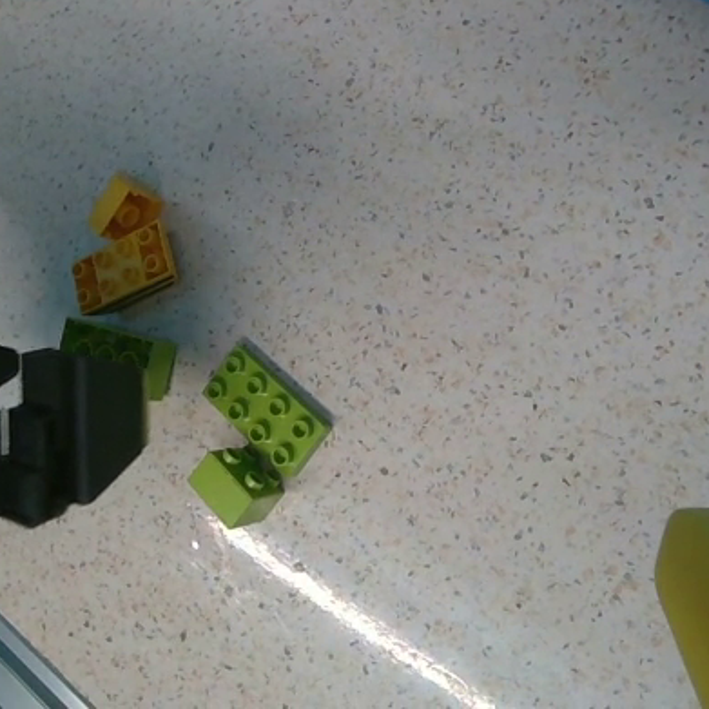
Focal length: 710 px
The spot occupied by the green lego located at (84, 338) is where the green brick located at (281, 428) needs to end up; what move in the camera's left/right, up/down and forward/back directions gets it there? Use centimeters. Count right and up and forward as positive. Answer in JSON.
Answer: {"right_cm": -10.8, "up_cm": 3.9, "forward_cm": 4.6}
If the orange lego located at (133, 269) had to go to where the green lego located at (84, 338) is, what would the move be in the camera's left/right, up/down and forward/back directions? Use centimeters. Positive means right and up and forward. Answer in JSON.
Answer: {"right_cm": -2.9, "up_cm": -3.7, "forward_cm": 0.8}
